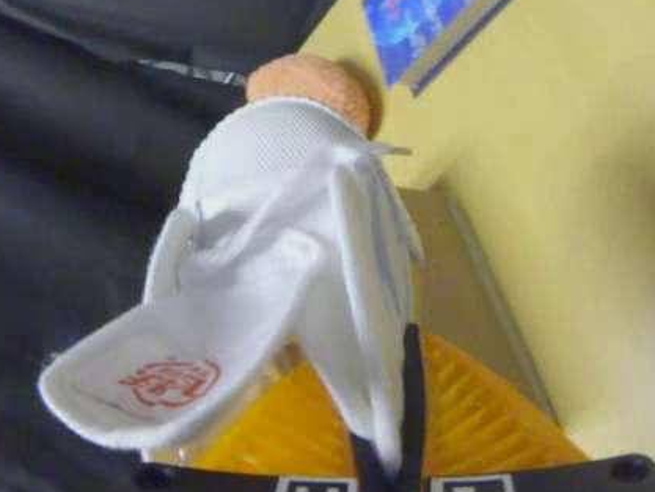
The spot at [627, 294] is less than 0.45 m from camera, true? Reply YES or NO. YES
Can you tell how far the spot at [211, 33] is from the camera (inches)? 34.5 in
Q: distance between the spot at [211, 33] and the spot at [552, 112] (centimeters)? 73.2 cm
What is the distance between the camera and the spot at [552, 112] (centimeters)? 36.3 cm
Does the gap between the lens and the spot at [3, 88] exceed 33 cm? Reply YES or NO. YES
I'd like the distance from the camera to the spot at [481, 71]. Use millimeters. 434 mm
